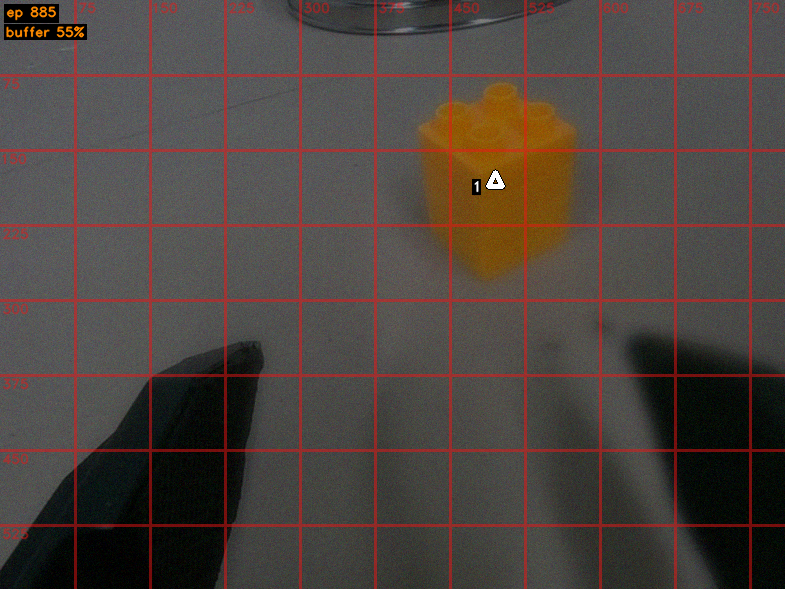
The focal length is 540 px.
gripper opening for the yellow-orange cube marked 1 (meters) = 0.042
